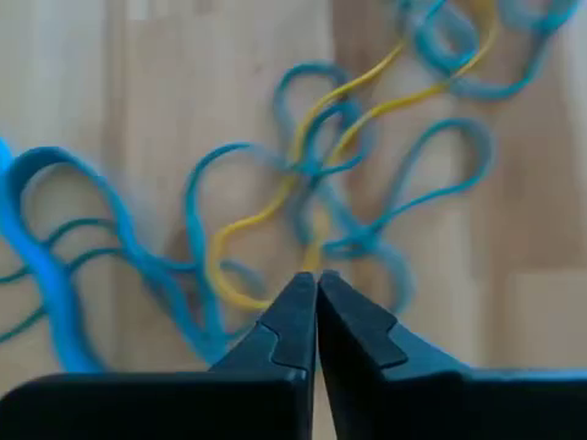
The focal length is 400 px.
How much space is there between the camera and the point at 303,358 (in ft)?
0.199

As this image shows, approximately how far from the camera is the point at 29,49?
174 mm

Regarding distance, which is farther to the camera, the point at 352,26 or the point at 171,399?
the point at 352,26

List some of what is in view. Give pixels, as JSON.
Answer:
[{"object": "yellow rubber band", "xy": [365, 119]}]

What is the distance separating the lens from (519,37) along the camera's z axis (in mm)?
152

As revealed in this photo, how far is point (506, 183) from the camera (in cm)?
14.7

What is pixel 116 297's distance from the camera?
0.157 m

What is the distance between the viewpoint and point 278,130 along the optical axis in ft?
0.517

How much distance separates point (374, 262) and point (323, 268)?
19mm

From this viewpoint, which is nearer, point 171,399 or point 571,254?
point 171,399

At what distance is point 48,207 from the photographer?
16.3 centimetres

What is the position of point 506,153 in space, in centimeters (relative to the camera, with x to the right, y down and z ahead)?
(7.9, -2.5, 14.8)

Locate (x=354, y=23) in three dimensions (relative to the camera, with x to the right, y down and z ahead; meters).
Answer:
(0.024, -0.079, 0.159)

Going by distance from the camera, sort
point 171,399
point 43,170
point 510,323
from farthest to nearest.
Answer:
point 43,170 > point 510,323 > point 171,399

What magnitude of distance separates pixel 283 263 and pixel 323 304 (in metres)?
0.068

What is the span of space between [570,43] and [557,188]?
2.19 inches

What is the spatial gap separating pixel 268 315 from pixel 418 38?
0.428 ft

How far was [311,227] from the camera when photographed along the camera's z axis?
15.2 cm
